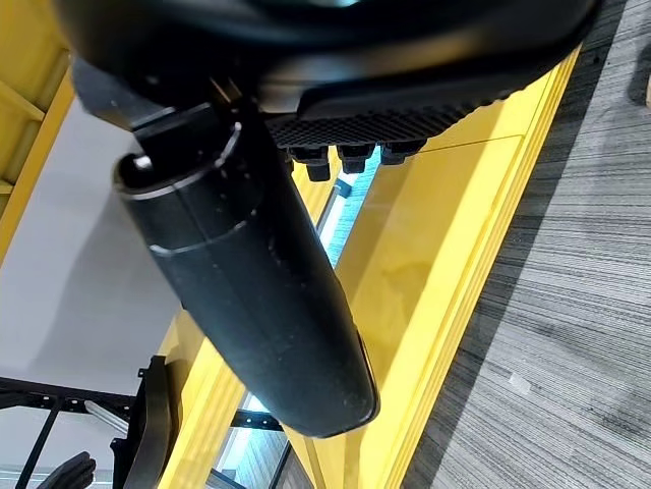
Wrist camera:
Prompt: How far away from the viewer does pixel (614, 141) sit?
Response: Its depth is about 58.6 centimetres.

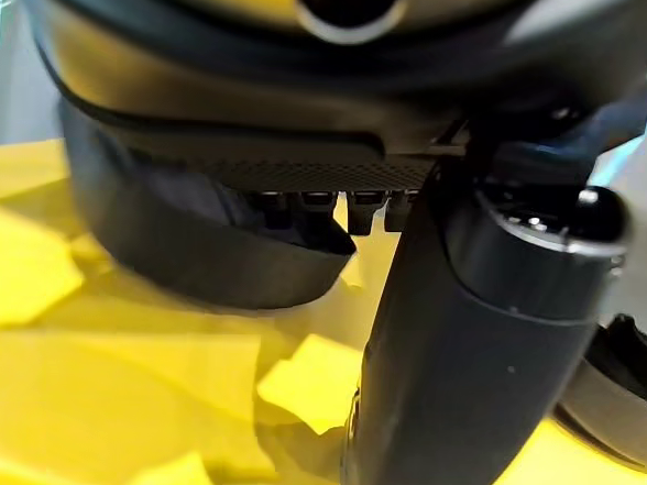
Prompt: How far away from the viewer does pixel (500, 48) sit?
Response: Its depth is about 4.0 centimetres.

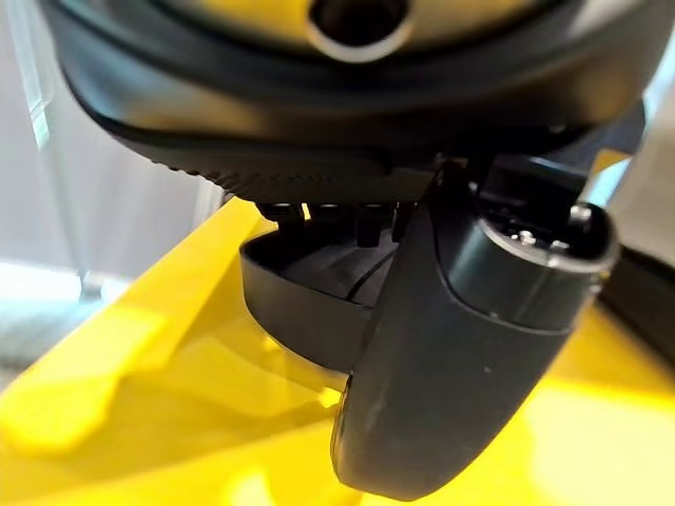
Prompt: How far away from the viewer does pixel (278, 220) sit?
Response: Its depth is about 14.2 centimetres.

